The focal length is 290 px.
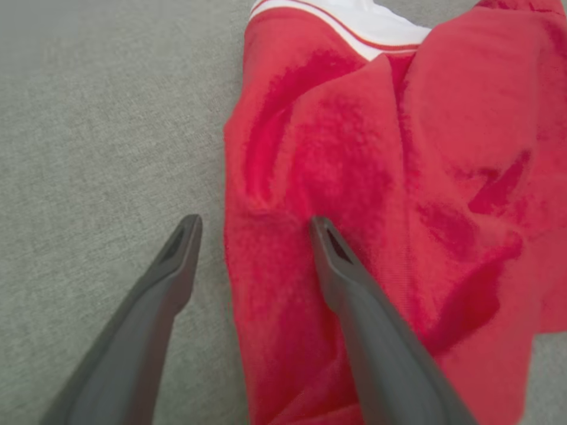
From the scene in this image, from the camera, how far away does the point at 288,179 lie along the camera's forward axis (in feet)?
0.367

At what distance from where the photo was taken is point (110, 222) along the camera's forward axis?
119 mm

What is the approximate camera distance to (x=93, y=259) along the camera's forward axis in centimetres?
11.3

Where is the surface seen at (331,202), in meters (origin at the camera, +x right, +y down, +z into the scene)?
(0.018, -0.004, 0.109)

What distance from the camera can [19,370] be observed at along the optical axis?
0.095 meters

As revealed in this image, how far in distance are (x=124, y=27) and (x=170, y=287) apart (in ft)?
0.612

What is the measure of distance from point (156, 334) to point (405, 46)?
16.6cm

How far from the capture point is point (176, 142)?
139 mm

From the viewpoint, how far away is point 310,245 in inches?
4.13

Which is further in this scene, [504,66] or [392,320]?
[504,66]

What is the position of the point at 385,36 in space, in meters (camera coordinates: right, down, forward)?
(0.054, -0.094, 0.152)

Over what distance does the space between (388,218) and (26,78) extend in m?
0.205

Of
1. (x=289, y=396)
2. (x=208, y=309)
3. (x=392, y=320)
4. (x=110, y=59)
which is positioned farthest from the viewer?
(x=110, y=59)

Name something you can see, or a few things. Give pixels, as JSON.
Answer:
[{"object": "red cloth", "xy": [420, 177]}]

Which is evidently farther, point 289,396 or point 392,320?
point 289,396

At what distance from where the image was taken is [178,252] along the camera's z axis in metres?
0.082

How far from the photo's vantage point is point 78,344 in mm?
101

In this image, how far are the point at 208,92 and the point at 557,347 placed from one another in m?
0.203
